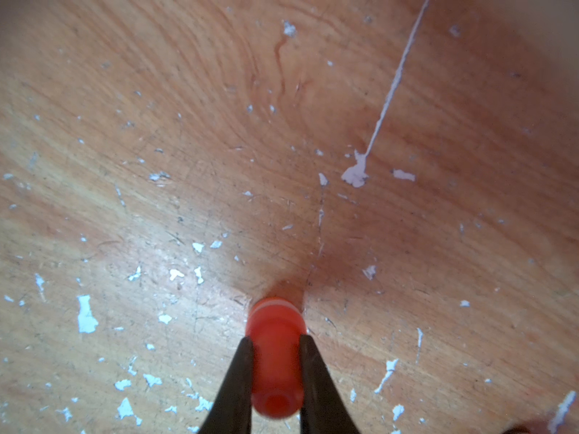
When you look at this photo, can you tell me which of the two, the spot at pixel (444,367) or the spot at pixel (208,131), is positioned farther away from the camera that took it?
the spot at pixel (444,367)
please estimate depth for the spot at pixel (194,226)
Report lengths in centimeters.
about 10.6cm
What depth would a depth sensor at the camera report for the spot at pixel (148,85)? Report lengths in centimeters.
about 9.1cm
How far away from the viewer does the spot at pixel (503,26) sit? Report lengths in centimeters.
about 9.5cm
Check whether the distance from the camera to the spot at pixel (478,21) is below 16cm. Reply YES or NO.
YES
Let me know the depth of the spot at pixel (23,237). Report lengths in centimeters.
about 10.2cm
